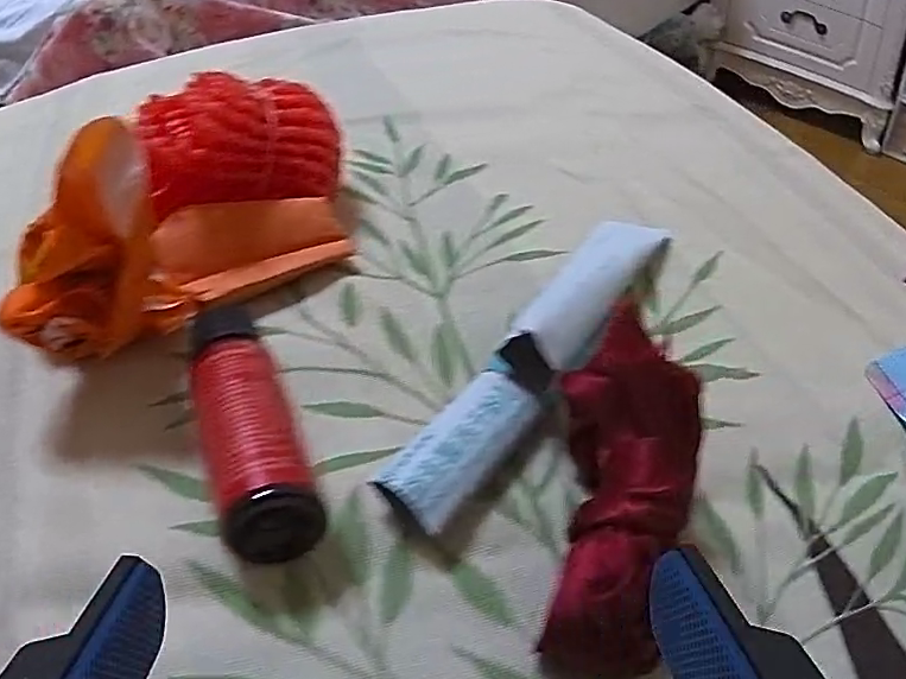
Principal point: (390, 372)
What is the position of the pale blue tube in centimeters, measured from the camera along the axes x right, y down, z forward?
(2.6, 0.5, 17.4)
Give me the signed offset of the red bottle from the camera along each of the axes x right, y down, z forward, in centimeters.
(-3.2, 1.4, 15.2)
